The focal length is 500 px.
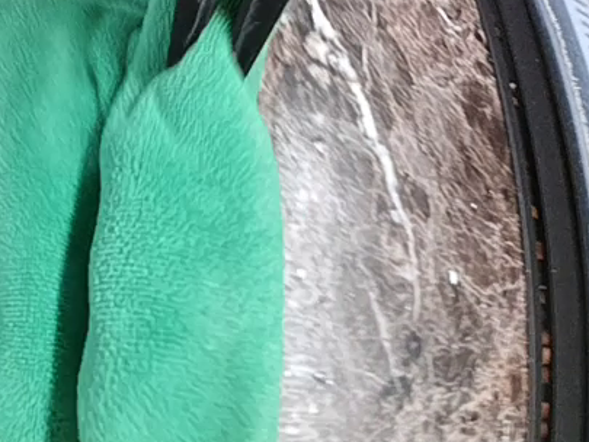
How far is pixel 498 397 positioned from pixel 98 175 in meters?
0.166

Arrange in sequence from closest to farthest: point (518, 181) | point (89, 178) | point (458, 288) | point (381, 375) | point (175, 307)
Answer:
point (175, 307) → point (89, 178) → point (381, 375) → point (458, 288) → point (518, 181)

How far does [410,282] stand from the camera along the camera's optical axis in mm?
178

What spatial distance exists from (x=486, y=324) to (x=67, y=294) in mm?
153

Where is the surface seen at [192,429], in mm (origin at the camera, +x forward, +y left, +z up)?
(92, 20, -41)

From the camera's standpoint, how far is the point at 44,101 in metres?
0.130

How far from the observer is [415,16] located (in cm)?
22.2

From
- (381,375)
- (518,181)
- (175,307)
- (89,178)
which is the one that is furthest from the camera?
(518,181)

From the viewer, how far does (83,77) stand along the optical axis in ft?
0.449

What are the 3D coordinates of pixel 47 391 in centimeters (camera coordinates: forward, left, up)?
(10.9, 6.1, -4.2)

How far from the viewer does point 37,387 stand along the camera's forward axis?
4.25 inches

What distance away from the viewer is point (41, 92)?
0.130 meters

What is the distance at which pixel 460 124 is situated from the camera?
21.1 cm

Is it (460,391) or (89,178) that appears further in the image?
(460,391)

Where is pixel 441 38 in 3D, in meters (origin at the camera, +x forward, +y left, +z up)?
(0.224, -0.072, 0.088)

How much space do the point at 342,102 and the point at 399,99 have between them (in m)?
0.028

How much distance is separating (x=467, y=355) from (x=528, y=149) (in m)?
0.108

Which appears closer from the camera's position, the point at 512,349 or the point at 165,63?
the point at 165,63

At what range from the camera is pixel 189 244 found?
10.2cm

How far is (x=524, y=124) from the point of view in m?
0.229

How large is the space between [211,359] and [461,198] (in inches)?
5.42

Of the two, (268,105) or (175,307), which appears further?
(268,105)
